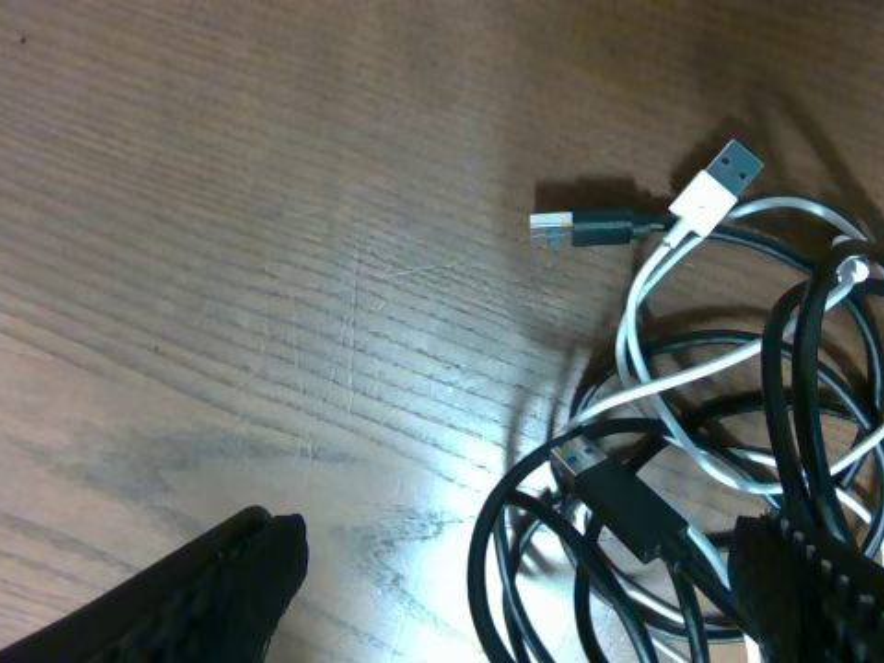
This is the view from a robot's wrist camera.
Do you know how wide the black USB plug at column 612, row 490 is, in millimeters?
15mm.
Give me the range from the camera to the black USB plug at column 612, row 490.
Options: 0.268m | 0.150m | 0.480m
0.150m
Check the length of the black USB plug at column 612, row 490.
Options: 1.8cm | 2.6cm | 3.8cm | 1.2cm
3.8cm
